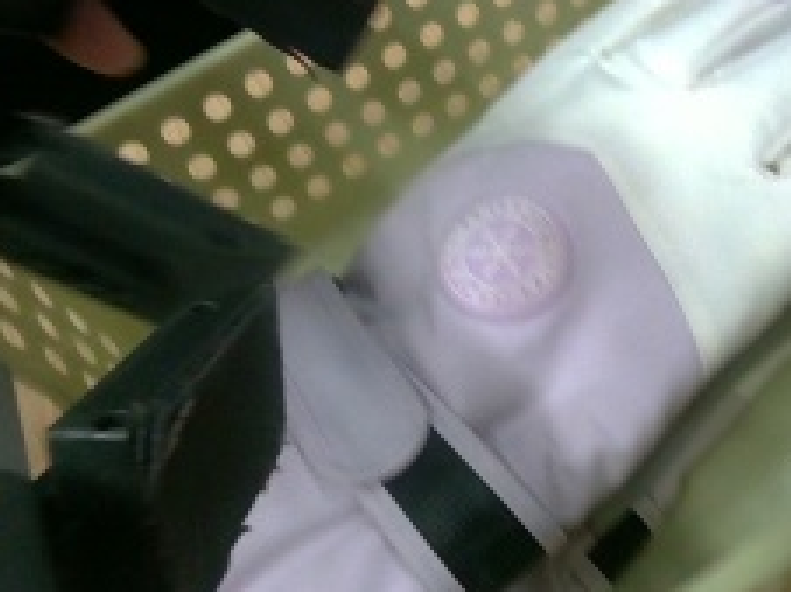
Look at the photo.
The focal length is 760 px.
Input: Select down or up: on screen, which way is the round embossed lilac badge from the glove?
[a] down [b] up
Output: a
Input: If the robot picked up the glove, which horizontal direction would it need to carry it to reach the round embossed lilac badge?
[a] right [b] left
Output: b
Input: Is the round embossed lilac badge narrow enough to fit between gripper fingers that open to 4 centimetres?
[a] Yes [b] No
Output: a
